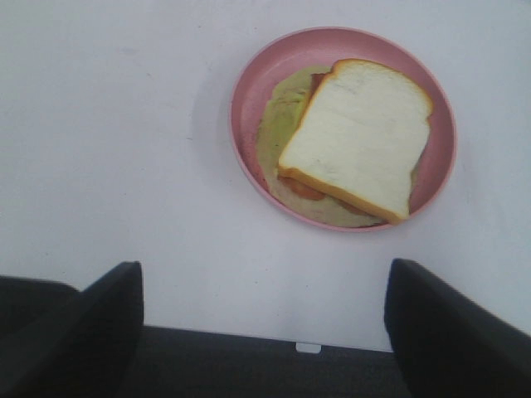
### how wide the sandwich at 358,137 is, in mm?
About 142 millimetres.

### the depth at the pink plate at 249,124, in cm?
About 39.1 centimetres.

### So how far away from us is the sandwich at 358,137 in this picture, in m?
About 0.344 metres.

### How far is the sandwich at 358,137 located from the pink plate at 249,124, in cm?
About 10.4 centimetres.

